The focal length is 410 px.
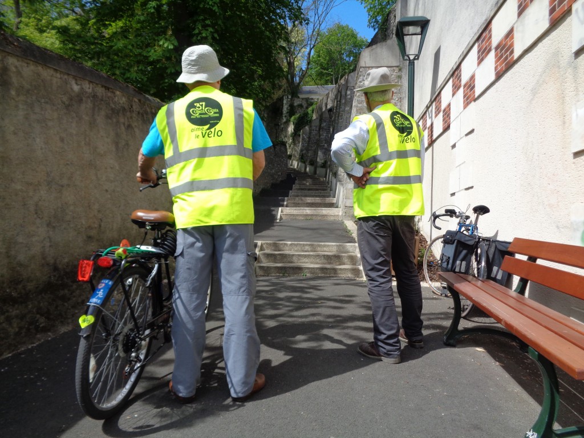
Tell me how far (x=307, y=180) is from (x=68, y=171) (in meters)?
12.7

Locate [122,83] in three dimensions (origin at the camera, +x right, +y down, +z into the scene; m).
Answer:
(-1.94, -1.55, 4.66)

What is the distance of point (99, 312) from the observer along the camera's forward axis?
7.07ft

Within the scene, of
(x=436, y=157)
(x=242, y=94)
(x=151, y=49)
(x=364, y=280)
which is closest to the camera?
(x=364, y=280)

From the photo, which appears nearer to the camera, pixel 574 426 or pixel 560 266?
pixel 574 426

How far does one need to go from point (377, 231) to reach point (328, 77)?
5283 centimetres

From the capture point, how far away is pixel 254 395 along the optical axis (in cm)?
249

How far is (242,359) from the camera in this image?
238cm

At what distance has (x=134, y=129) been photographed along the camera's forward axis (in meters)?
4.80

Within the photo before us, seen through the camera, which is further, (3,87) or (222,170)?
(3,87)

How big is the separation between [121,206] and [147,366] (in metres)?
2.16

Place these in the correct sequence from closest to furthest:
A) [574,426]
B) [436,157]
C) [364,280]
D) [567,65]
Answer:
[574,426]
[567,65]
[364,280]
[436,157]

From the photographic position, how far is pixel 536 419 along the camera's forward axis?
7.18 feet

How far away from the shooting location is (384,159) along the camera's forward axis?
118 inches

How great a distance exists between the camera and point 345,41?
49219mm

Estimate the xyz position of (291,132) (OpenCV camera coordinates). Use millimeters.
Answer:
(-19, -5779, 27141)

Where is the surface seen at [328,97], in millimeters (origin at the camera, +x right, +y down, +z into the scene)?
(1827, -6114, 20609)

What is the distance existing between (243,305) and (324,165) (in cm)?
1567

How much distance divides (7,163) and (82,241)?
39.9 inches

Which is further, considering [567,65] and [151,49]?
[151,49]

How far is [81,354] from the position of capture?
6.73 ft

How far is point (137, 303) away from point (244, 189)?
3.28ft

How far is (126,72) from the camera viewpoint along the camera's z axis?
8211mm
